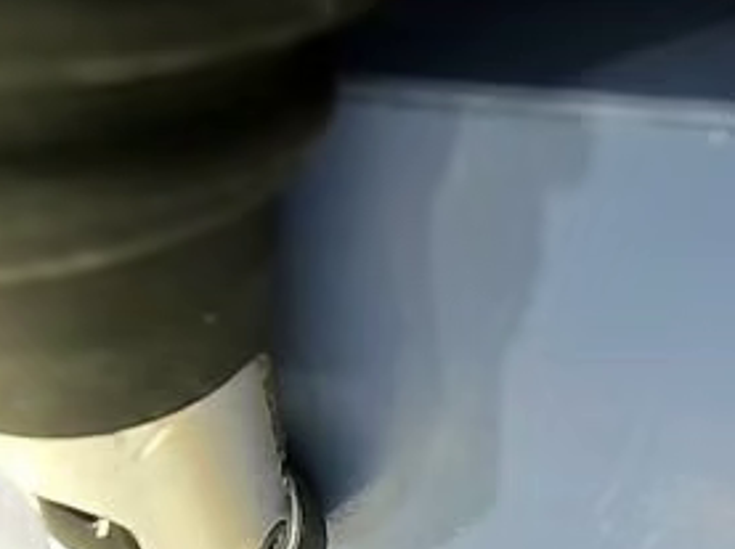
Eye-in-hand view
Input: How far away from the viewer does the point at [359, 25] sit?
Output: ~2.9 inches.
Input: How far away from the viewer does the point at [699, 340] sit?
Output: ~2.4 inches.
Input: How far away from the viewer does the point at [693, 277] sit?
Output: ~2.4 inches.
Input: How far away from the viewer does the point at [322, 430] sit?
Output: ~3.2 inches.
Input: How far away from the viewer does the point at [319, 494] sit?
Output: ~3.4 inches.
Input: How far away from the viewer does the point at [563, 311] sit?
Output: ~2.6 inches.
